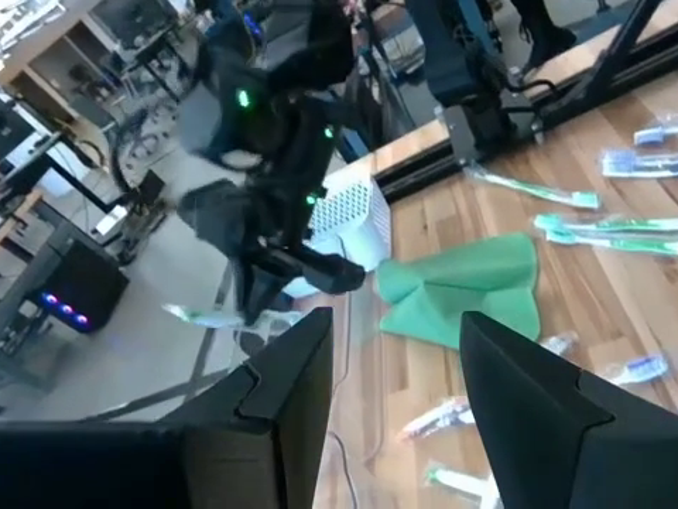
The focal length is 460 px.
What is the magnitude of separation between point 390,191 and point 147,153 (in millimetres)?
5554

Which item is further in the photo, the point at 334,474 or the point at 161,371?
the point at 161,371

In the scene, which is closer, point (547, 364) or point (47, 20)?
point (547, 364)

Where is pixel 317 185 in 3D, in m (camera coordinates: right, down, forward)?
(-0.018, -0.058, 0.391)

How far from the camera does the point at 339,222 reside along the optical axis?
2.428ft

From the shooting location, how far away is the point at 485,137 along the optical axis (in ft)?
2.11

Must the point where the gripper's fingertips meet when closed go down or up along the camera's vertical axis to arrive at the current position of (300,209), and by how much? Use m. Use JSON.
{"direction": "up", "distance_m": 0.058}

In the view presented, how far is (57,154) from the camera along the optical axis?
404.3 cm

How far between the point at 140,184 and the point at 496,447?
4.76 meters

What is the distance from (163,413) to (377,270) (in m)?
2.01

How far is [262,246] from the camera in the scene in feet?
1.29

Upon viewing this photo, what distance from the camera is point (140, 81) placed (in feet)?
17.79

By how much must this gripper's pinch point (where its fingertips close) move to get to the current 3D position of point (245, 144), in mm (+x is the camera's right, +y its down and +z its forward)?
(-85, -102, 236)

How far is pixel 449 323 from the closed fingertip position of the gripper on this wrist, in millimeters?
385

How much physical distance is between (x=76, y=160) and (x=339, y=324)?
14.835 ft

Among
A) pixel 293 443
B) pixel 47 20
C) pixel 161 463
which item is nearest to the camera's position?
pixel 161 463

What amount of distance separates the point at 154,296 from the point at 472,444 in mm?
3103

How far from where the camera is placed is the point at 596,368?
384 millimetres

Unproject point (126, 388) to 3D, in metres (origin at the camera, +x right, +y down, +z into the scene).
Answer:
(-1.184, 0.745, 2.589)

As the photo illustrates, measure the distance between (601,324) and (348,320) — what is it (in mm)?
304

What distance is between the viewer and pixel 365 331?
575mm

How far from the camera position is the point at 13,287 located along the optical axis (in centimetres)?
305.3

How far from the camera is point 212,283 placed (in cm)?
283.7

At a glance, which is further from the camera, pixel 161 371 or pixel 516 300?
pixel 161 371

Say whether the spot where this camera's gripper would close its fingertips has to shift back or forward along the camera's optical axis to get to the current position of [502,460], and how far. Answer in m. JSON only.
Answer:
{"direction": "back", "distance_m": 0.026}

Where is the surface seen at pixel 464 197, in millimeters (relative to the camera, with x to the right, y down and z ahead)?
(177, -81, 641)

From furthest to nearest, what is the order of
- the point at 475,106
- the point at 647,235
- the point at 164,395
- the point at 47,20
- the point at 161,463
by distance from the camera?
the point at 47,20, the point at 164,395, the point at 475,106, the point at 647,235, the point at 161,463
